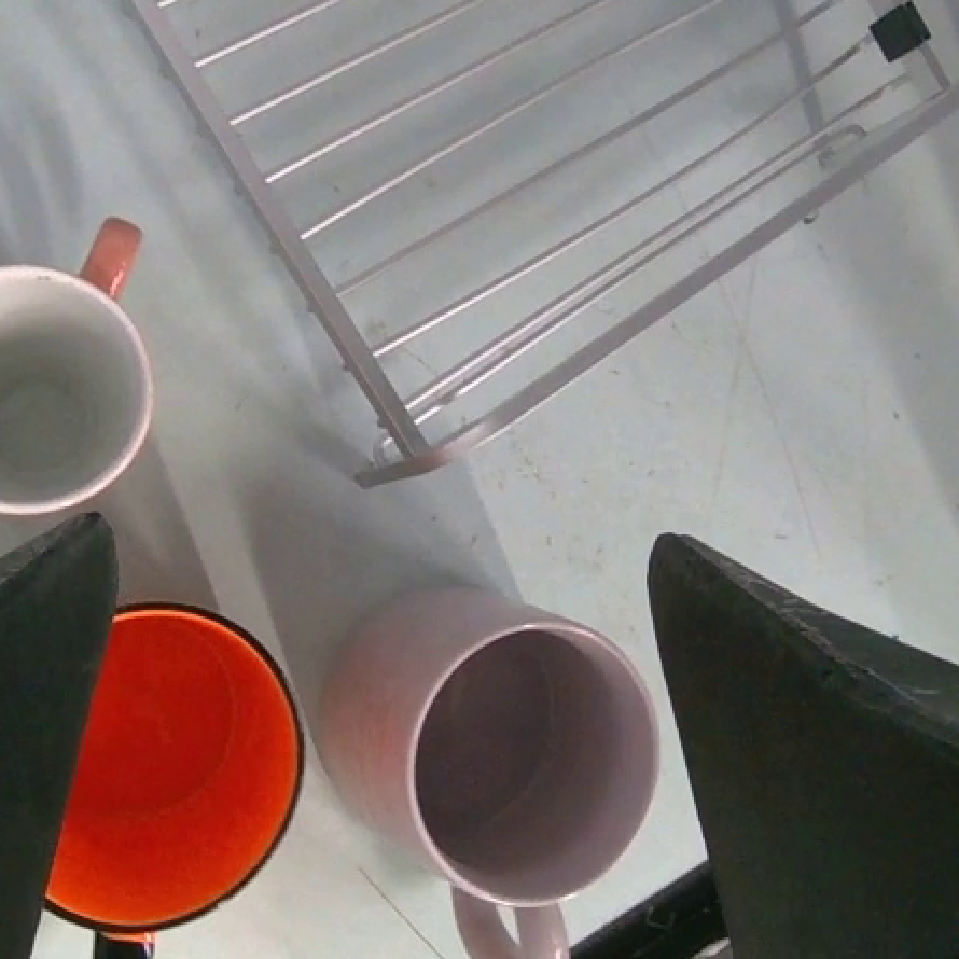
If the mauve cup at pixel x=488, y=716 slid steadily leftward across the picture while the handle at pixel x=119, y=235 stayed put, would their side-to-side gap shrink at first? yes
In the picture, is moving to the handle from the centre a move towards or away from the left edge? towards
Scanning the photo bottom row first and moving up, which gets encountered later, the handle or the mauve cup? the handle
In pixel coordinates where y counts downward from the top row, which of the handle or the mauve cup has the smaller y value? the handle
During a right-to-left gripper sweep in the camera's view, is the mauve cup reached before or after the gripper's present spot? before
